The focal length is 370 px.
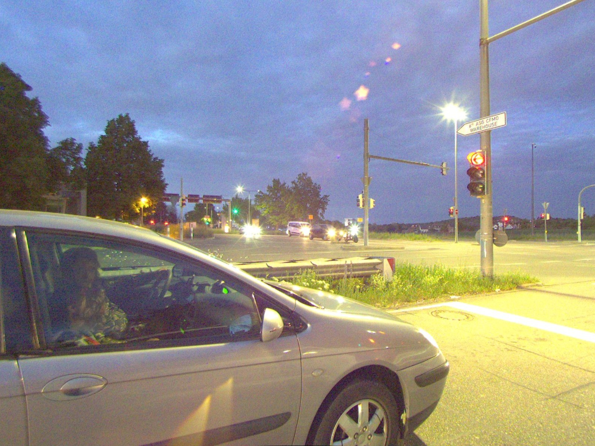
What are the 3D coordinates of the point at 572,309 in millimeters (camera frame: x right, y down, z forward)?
(5091, 1542, 6689)

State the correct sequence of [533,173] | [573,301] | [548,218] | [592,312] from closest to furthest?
[592,312]
[573,301]
[548,218]
[533,173]

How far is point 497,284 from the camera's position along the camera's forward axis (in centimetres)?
886

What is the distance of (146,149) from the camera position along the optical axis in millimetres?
42844

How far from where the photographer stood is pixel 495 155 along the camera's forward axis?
9551 mm

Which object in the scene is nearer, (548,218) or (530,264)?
(530,264)

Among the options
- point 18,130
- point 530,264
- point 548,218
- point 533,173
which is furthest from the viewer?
point 533,173

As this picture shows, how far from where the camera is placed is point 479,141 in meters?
9.76

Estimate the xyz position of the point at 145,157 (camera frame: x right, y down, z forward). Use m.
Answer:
(-16.40, -6.86, 40.05)

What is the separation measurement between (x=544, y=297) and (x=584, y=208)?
3678 centimetres

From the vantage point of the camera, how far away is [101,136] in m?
41.5

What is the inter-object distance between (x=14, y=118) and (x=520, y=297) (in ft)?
103

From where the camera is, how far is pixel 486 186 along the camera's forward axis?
31.3 feet

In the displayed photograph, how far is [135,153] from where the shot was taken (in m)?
41.0

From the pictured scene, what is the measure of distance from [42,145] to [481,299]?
29235 millimetres

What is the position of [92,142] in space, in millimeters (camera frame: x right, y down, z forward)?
(-22230, -8446, 40208)

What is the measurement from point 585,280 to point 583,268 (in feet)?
13.7

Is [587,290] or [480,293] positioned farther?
[587,290]

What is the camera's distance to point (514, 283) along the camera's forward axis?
911cm

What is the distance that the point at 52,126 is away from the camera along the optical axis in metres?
29.8

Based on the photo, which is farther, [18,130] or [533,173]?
[533,173]

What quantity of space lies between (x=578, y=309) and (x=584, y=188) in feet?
124

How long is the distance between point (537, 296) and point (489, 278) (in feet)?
4.96
